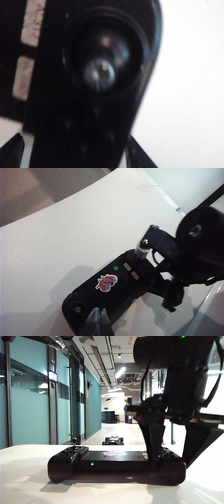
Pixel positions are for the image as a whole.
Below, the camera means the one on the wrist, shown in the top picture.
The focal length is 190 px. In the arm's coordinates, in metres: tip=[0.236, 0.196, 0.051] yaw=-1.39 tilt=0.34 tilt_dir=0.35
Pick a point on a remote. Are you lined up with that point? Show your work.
Remote: pixel (52, 29)
Going straight down, the gripper lands at: (74, 141)
Offset right in the picture ≈ -0.006 m
Offset up in the picture ≈ 0.055 m
Picture right, in the arm's axes = (cos(yaw), sin(yaw)) = (cos(-1.39), sin(-1.39)) = (0.180, -0.984)
Picture up, in the arm's axes = (-sin(yaw), cos(yaw)) = (0.984, 0.180)
Move = offset right × picture right + offset up × picture up = -0.006 × (0.180, -0.984) + 0.055 × (0.984, 0.180) = (0.053, 0.016) m
Target = tip + move = (0.236, 0.196) + (0.053, 0.016) = (0.289, 0.212) m
Length of the move = √(0.053² + 0.016²) = 0.055 m
Lined up (within 0.02 m)? 0.055 ≥ 0.02, so no
